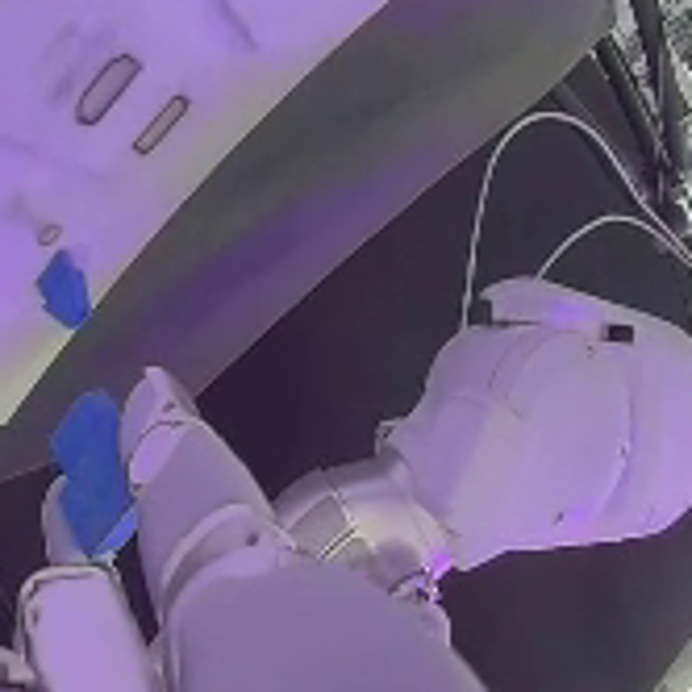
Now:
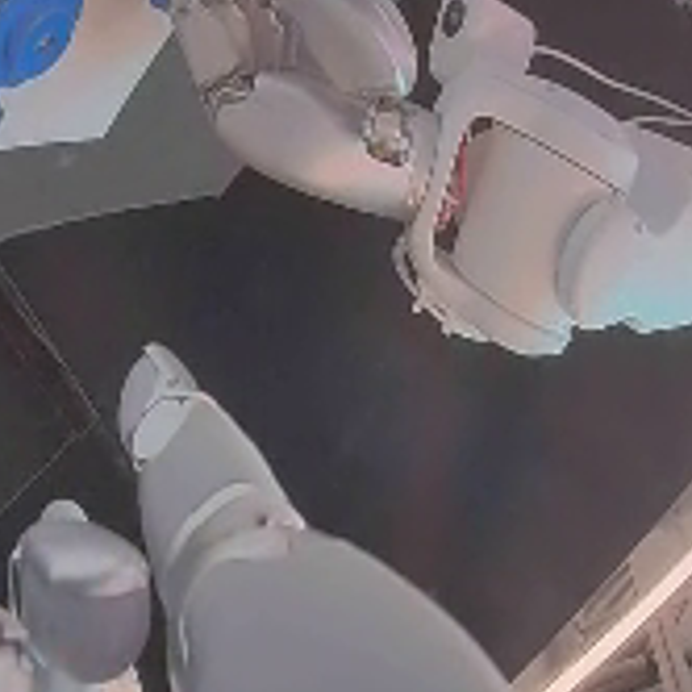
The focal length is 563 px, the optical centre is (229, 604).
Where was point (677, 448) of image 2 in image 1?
[629, 674]
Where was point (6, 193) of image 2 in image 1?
out of view
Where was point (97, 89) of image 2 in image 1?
out of view
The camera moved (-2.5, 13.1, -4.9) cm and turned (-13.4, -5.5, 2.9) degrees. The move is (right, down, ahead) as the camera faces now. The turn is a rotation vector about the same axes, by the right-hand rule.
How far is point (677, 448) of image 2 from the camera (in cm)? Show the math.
Same point in image 1: (629, 674)
Lens distortion: too large to triangulate
Estimated depth ≈ 110.0 cm
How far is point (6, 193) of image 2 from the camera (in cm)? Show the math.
Same point in image 1: out of view, so can't triangulate
Estimated depth ≈ 37.0 cm
